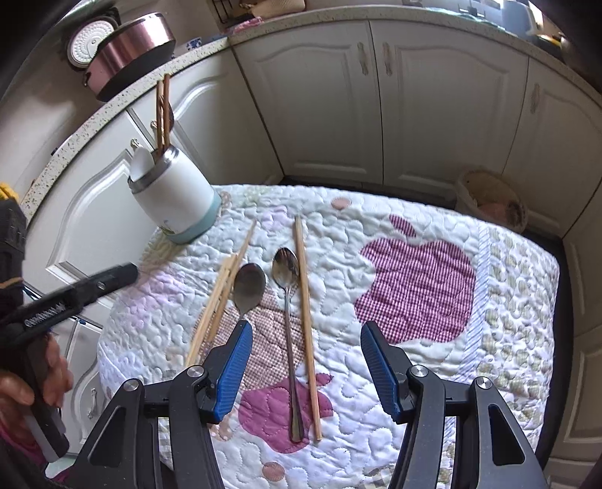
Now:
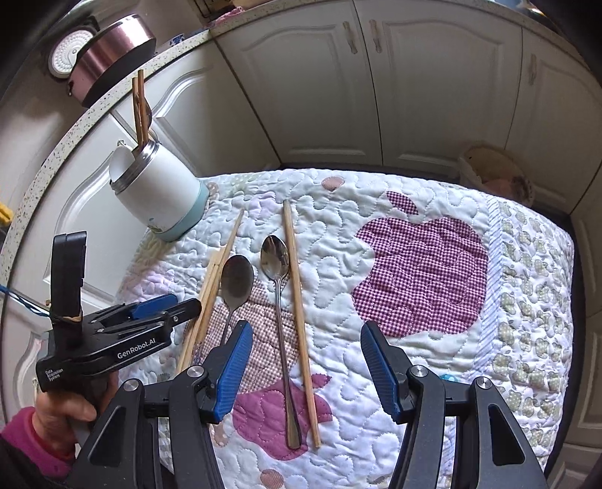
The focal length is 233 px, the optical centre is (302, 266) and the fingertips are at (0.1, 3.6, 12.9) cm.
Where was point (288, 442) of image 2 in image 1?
[291, 436]
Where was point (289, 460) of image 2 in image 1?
[291, 453]
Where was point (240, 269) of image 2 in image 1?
[253, 276]
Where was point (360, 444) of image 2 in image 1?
[357, 437]
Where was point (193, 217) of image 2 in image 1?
[205, 223]
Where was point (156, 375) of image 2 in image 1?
[162, 372]
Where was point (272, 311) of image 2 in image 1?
[281, 316]
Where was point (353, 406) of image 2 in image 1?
[352, 403]
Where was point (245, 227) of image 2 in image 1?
[257, 237]
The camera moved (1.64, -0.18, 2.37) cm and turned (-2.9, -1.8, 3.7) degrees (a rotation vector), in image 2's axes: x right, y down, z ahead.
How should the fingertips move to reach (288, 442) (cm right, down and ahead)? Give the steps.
Same point in image 1: (291, 436)
Lens distortion: too large to triangulate
Depth ≈ 14.9 cm
Right of the camera ≈ -1.2 cm
Down from the camera ≈ 14.3 cm
From the fingertips = (right, down, depth) - fingertips = (-1.2, 14.3, 14.9) - (0.1, 3.6, 12.9) = (-1.3, 10.7, 2.0) cm
Between the fingers? no
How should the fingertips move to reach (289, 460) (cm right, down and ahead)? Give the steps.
Same point in image 1: (291, 453)
Lens distortion: too large to triangulate
Depth ≈ 14.1 cm
Right of the camera ≈ -1.1 cm
Down from the camera ≈ 15.9 cm
From the fingertips = (right, down, depth) - fingertips = (-1.1, 15.9, 14.1) - (0.1, 3.6, 12.9) = (-1.2, 12.3, 1.2) cm
Between the fingers? no
